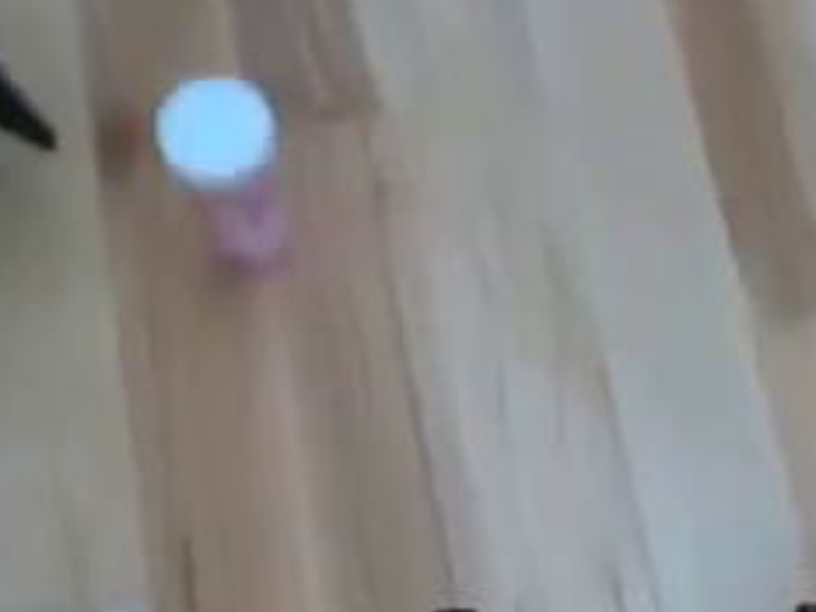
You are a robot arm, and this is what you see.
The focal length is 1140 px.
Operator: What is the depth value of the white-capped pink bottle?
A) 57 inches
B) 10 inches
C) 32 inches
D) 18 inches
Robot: B
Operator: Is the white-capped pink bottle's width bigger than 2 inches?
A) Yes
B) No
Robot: B
